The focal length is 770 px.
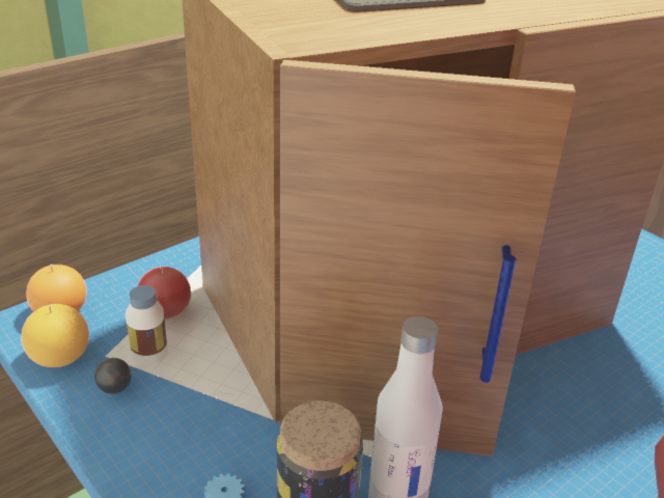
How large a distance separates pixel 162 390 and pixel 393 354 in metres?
0.298

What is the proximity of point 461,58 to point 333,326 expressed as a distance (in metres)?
0.478

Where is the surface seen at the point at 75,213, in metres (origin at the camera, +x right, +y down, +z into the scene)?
(-0.436, -0.061, 1.309)

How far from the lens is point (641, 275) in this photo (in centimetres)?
113.7

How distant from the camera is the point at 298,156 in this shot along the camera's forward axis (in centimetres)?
66.6

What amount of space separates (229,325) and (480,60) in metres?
0.501

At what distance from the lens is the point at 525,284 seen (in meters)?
0.708

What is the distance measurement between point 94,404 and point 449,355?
413 mm

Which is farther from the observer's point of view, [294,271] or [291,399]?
[291,399]

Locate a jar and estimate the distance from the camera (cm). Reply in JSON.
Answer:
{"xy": [319, 452], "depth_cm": 65.8}

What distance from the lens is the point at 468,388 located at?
0.789 meters

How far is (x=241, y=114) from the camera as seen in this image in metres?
0.742

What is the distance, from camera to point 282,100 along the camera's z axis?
0.639 meters

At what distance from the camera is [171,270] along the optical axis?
3.275 ft

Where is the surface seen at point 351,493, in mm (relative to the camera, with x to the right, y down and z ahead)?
(17, 219, 692)

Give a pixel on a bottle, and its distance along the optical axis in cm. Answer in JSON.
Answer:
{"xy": [146, 327], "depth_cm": 90.8}

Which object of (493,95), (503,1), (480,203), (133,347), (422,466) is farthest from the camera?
(133,347)

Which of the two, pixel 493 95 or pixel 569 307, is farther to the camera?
pixel 569 307

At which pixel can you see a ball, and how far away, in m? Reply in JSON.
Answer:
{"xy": [112, 376], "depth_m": 0.875}

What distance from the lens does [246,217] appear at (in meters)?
0.801
